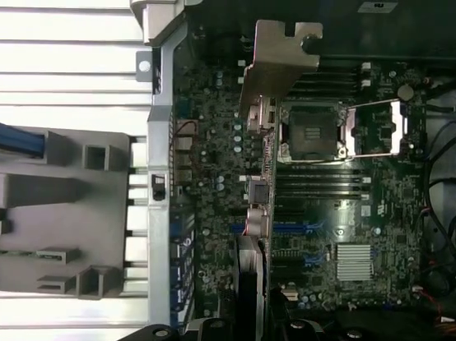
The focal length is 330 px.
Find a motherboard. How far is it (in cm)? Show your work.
Position in the image: (344, 246)
Opposite edges: (185, 191), (421, 187)
Apparent span = √((421 - 185)² + (191 - 187)²) = 236 px
Actual span ≈ 29.2 cm
Distance from the camera = focal length · actual span / apparent span = 330 · 29.2 / 236 = 40.8 cm
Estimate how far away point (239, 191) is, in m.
0.391
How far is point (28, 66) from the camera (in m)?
0.404
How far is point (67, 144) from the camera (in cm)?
40.1
